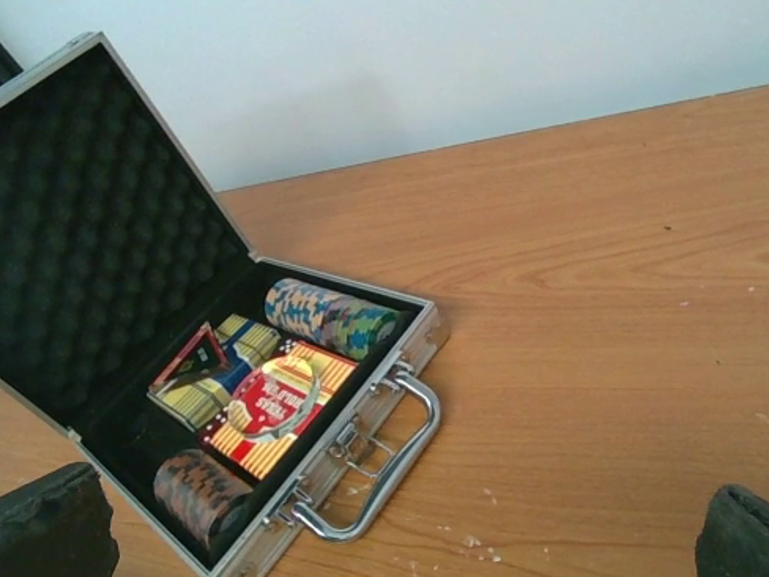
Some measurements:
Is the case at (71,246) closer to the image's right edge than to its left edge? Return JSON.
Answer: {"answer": "no"}
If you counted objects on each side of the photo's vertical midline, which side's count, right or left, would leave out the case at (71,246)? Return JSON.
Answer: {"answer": "right"}
